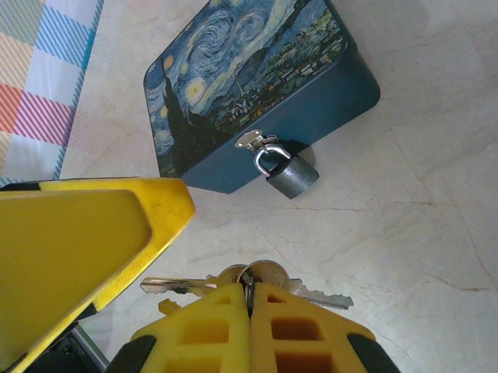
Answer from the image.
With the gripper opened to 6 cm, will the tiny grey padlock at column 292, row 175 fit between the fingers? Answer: yes
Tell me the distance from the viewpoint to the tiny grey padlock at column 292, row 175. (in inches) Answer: Close to 9.3 in.
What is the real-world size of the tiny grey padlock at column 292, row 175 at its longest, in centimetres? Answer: I make the tiny grey padlock at column 292, row 175 about 5.1 cm.
